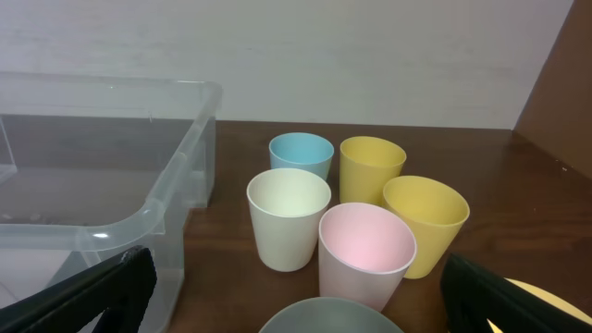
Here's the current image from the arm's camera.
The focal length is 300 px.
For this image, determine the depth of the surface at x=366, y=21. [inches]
20.5 in
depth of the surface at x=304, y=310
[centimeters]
21.6 cm
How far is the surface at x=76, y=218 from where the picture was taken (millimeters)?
339 mm
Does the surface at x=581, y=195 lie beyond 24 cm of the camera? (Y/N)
Y
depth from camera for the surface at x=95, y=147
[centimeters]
39.5 cm
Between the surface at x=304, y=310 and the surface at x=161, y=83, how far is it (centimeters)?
30.1 cm
